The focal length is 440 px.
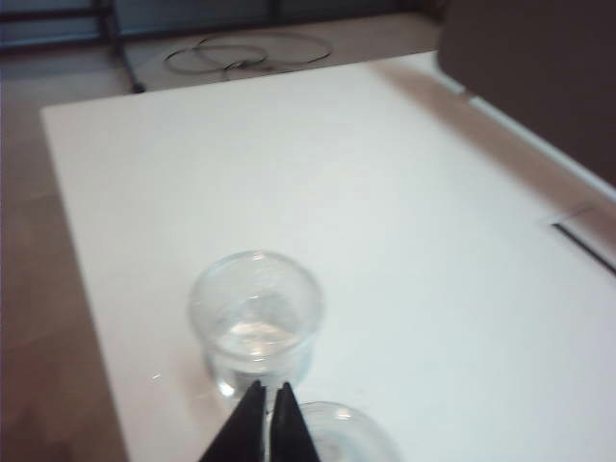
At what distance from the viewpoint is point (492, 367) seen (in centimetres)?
43.0

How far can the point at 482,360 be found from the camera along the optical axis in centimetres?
43.4

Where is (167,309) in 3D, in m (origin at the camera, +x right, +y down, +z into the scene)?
(-0.148, 0.081, 0.445)

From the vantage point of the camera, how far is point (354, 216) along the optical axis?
1.883ft

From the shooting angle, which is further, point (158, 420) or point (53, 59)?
point (53, 59)

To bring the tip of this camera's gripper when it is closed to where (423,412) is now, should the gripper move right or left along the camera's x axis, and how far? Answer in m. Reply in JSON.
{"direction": "right", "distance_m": 0.106}

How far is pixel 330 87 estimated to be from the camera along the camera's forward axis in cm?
83.1

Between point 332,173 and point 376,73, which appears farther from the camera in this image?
point 376,73

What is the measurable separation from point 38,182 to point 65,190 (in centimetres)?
117.9

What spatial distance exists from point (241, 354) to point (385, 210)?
35.2 cm

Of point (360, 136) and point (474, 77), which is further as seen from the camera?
point (474, 77)

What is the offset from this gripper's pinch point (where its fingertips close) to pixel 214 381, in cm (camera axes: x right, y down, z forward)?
(-8.0, 10.0, 29.9)

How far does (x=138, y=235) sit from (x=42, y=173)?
131.9 centimetres

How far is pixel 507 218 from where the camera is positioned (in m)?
0.60

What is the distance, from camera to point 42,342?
1120mm

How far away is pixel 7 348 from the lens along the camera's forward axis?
1.10 meters

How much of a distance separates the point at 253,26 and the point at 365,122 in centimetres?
206.6

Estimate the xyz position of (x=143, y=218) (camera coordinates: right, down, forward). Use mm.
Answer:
(-207, -13, 536)

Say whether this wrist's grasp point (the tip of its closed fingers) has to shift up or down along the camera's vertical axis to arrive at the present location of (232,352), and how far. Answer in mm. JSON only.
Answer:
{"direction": "down", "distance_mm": 43}

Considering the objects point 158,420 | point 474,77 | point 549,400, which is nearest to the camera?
point 158,420

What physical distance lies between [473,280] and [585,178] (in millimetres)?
323

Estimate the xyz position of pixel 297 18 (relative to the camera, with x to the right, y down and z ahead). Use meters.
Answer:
(-0.094, -1.264, 2.636)

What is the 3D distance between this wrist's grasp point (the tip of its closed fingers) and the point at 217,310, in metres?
0.22

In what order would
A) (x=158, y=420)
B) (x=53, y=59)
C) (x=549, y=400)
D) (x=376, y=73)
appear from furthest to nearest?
(x=53, y=59) > (x=376, y=73) > (x=549, y=400) > (x=158, y=420)

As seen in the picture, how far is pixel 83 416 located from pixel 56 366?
0.16m

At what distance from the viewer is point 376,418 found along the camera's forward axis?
0.38 meters

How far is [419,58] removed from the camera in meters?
0.97
